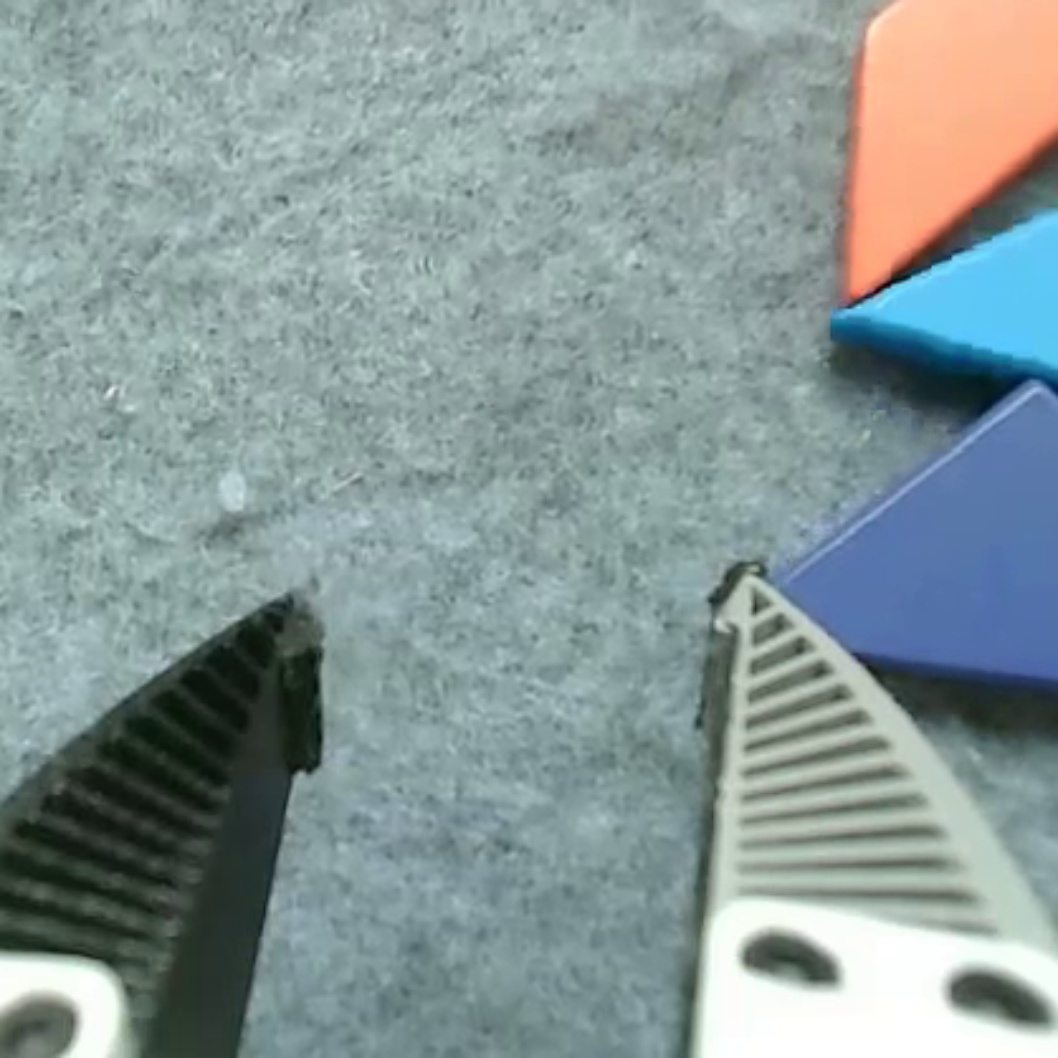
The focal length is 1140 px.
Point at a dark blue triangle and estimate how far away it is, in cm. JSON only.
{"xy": [1006, 565], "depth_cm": 12.6}
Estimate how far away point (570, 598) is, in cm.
14.7
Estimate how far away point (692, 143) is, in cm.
15.2
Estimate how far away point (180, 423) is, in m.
0.165
